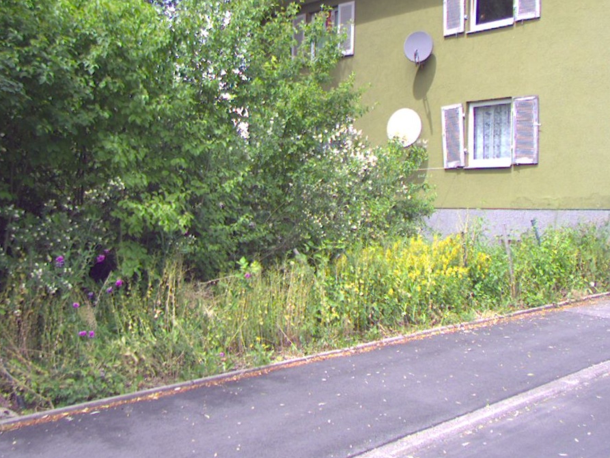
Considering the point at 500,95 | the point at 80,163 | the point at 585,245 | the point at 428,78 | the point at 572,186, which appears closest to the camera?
the point at 80,163

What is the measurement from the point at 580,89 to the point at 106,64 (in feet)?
33.3

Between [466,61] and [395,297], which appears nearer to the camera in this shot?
[395,297]

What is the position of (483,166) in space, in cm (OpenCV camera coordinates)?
(360, -125, 1466)

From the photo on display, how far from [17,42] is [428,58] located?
11.3 m

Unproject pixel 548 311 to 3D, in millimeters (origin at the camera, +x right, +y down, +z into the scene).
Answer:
(3229, 1061, 9857)

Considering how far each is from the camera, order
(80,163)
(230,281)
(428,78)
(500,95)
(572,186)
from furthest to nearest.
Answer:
(428,78)
(500,95)
(572,186)
(80,163)
(230,281)

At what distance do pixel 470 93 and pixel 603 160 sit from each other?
9.61 ft

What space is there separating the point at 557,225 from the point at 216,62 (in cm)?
891

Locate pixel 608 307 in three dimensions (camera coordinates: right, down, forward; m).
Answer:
(4.31, 1.07, 10.69)

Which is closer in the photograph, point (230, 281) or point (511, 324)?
point (230, 281)

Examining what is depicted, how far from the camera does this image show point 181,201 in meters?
6.75

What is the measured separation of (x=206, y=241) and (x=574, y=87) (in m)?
9.16

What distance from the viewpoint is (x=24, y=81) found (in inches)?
218

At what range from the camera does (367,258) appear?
7920 millimetres

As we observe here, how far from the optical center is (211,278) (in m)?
8.22

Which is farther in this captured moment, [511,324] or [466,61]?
[466,61]

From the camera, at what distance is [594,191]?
13281mm

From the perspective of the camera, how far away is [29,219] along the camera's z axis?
6.21m

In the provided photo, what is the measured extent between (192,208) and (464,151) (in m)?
8.91

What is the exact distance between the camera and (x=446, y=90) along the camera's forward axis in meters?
15.2

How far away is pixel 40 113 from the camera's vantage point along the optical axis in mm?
5873

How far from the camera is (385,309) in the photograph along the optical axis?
8.14 m
